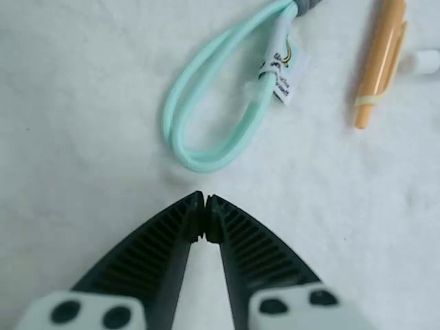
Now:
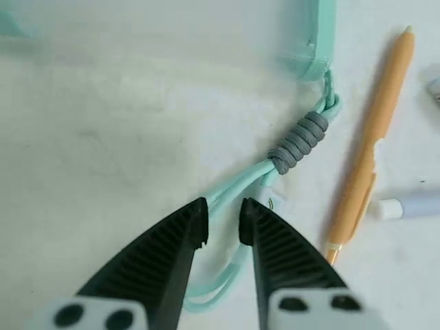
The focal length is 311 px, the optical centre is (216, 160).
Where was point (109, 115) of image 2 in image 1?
out of view
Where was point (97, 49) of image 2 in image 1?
out of view
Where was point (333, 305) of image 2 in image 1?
on the gripper
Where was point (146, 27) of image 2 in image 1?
out of view
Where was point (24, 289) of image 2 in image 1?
out of view
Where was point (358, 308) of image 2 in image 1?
on the gripper
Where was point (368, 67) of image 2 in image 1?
out of view
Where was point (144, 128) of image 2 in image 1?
out of view
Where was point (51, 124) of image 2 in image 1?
out of view
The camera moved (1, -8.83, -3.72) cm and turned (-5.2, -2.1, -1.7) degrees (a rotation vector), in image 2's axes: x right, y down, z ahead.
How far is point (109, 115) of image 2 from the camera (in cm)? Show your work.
In image 1: out of view, so can't triangulate
Depth ≈ 17.8 cm
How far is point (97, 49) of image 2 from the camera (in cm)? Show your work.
In image 1: out of view, so can't triangulate
Depth ≈ 17.8 cm
